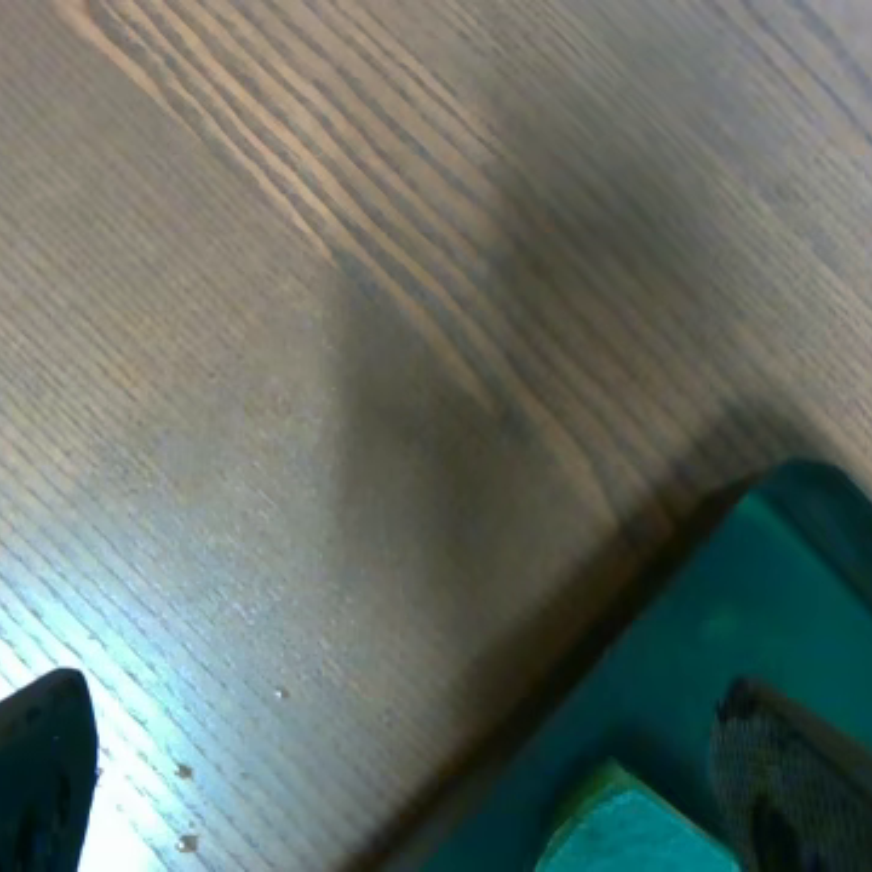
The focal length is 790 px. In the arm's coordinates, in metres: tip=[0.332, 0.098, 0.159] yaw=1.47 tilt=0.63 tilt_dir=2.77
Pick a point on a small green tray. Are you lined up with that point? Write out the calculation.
Small green tray: pixel (805, 604)
Spot straight below the gripper: (301, 614)
Offset right in the image: about 0.182 m
Offset up in the image: about 0.003 m
Image right, in the arm's axes = (cos(yaw), sin(yaw)) = (cos(1.47), sin(1.47)) = (0.101, 0.995)
Image up, in the arm's axes = (-sin(yaw), cos(yaw)) = (-0.995, 0.101)
Move = offset right * image right + offset up * image up = 0.182 * (0.101, 0.995) + 0.003 * (-0.995, 0.101) = (0.015, 0.181) m
Target = tip + move = (0.332, 0.098) + (0.015, 0.181) = (0.347, 0.279) m
Distance to move = sqrt(0.015^2 + 0.181^2) = 0.182 m
Lined up (within 0.02 m)? 0.182 >= 0.02, so no
